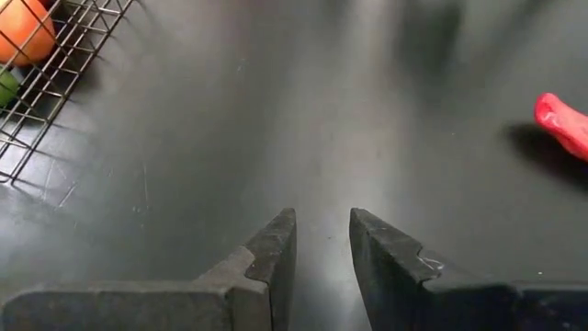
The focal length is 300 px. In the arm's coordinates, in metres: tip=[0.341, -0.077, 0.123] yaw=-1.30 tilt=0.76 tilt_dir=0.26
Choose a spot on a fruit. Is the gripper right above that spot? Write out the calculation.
Fruit: pixel (19, 23)
Going straight down, the gripper lands at: (309, 260)
Error right in the picture ~ -0.252 m
Error up in the picture ~ 0.195 m
Picture right, in the arm's axes = (cos(yaw), sin(yaw)) = (cos(-1.30), sin(-1.30)) = (0.267, -0.964)
Picture up, in the arm's axes = (-sin(yaw), cos(yaw)) = (0.964, 0.267)
Move = error right * picture right + error up * picture up = -0.252 * (0.267, -0.964) + 0.195 * (0.964, 0.267) = (0.121, 0.295) m
New position = tip + move = (0.341, -0.077) + (0.121, 0.295) = (0.462, 0.218) m
Length of the move = sqrt(0.121**2 + 0.295**2) = 0.319 m
Lined up (within 0.02 m)? 0.319 >= 0.02, so no
